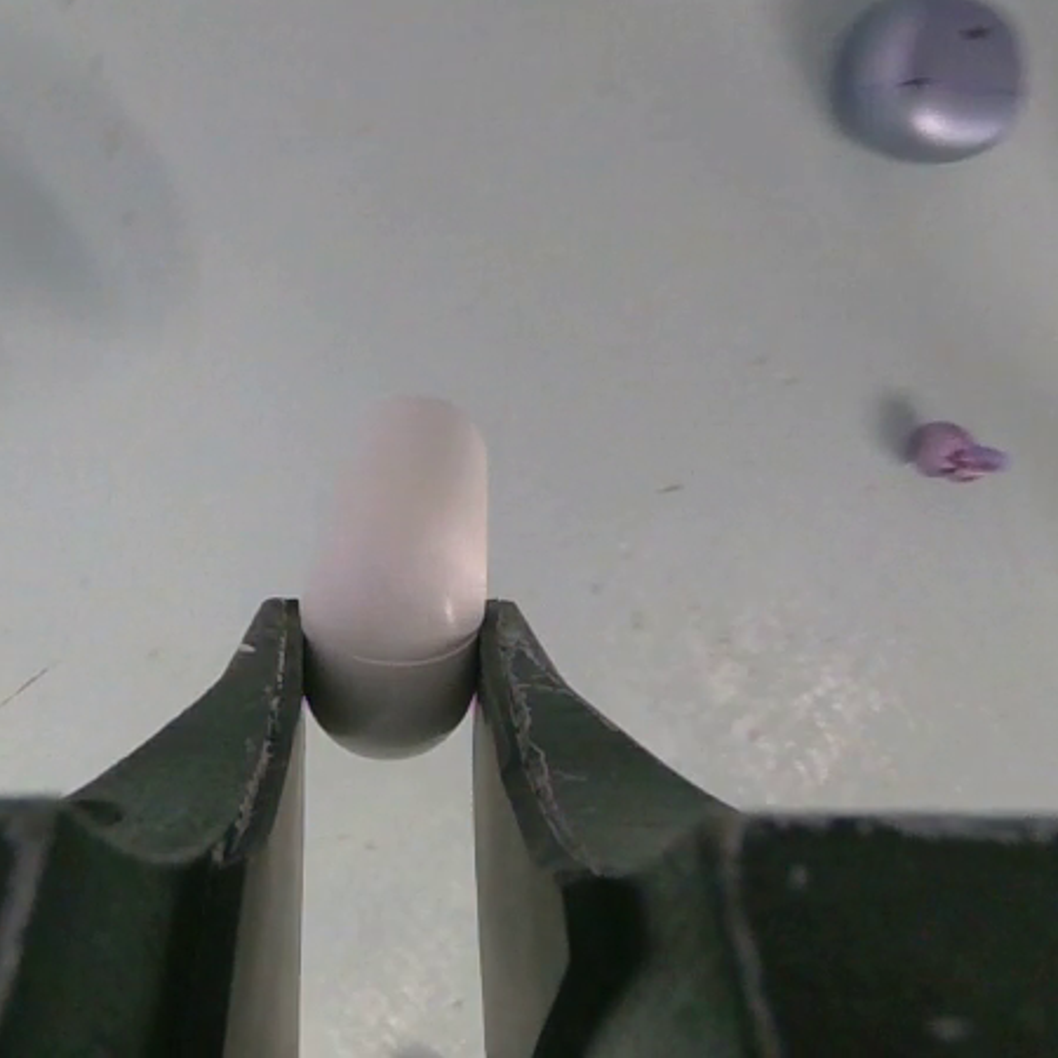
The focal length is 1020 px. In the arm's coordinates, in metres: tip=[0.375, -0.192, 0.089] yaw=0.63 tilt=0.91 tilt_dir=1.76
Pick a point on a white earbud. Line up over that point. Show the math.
White earbud: at (391, 605)
Spot straight below the gripper: (230, 560)
Offset right in the picture ≈ -0.011 m (measured in the arm's xy plane; from this camera angle, the point appears right of the landing spot)
Offset up in the picture ≈ 0.007 m (measured in the arm's xy plane; from this camera angle, the point appears below the landing spot)
Picture right, in the arm's axes = (cos(yaw), sin(yaw)) = (cos(0.63), sin(0.63)) = (0.808, 0.589)
Picture up, in the arm's axes = (-sin(yaw), cos(yaw)) = (-0.589, 0.808)
Move = offset right · picture right + offset up · picture up = -0.011 · (0.808, 0.589) + 0.007 · (-0.589, 0.808) = (-0.013, -0.001) m
Goal = tip + move = (0.375, -0.192) + (-0.013, -0.001) = (0.362, -0.193) m
Length of the move = √((-0.013)² + (-0.001)²) = 0.013 m
Lined up before the move (within 0.02 m)? 0.013 < 0.02, so yes
